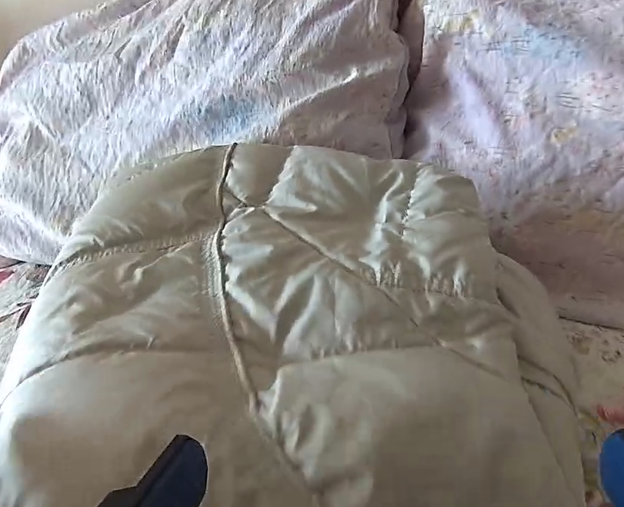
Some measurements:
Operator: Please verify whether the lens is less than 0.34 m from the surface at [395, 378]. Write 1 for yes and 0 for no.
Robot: 1
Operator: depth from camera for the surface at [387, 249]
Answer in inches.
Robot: Maybe 7.9 in.
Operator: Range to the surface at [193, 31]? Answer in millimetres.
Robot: That's 401 mm.
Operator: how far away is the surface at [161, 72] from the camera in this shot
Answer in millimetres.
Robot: It's roughly 430 mm from the lens.
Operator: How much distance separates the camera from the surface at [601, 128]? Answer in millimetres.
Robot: Looks like 281 mm.
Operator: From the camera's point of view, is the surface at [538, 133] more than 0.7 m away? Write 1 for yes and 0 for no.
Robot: 0
